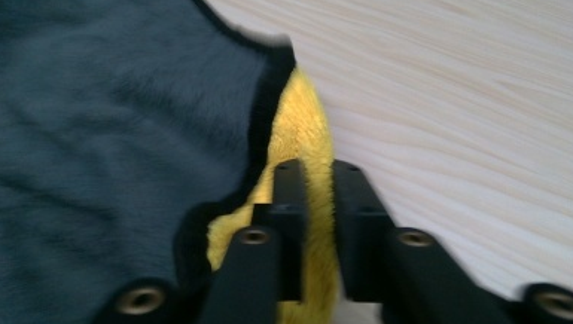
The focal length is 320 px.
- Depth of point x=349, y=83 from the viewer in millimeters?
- About 199 millimeters
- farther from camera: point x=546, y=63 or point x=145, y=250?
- Point x=546, y=63
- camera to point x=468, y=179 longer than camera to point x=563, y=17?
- No
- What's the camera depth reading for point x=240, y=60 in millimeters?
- About 199 millimeters
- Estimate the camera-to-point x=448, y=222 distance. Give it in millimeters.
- About 155 millimeters
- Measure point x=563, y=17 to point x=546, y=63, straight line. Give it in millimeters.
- About 54 millimeters
